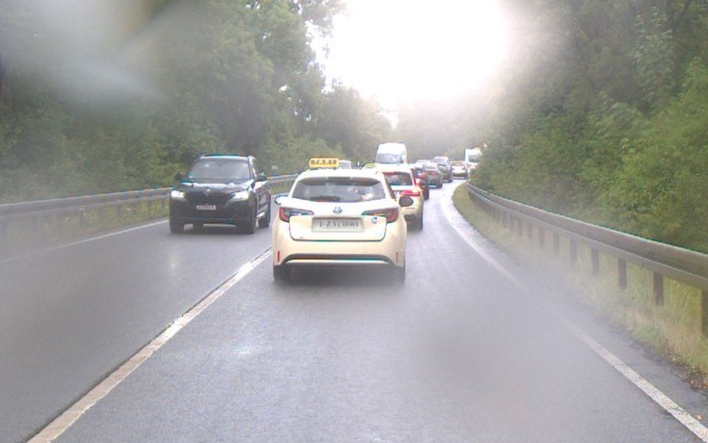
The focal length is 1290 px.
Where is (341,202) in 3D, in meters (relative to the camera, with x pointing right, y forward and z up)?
(-0.15, 16.11, 0.23)

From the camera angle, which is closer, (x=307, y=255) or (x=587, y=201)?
(x=307, y=255)

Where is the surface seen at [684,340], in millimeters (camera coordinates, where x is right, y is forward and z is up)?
(2807, 10992, -961)

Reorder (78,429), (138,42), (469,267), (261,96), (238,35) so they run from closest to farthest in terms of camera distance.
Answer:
1. (78,429)
2. (469,267)
3. (138,42)
4. (238,35)
5. (261,96)

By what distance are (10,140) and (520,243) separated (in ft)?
62.7

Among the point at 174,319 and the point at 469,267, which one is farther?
the point at 469,267

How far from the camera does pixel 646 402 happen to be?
8.67m

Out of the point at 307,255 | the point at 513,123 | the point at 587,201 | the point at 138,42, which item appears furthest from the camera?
the point at 513,123

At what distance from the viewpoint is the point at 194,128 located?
59494mm

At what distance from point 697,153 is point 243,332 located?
11.3 m

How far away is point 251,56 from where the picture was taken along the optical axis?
66.2 metres

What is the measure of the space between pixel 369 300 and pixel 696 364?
21.5ft

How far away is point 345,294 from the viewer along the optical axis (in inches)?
624

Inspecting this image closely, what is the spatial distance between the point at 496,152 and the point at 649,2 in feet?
77.8

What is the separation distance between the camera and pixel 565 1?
103 feet

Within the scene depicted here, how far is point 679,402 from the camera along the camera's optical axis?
8.51 metres

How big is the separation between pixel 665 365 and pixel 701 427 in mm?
2622

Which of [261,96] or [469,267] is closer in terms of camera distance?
[469,267]

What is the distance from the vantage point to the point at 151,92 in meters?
53.1

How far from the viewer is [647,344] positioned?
11.2 metres

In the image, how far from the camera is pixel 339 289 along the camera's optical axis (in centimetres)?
1608

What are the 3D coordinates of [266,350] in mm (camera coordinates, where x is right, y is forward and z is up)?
(-726, 10845, -1022)

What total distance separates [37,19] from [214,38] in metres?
27.5
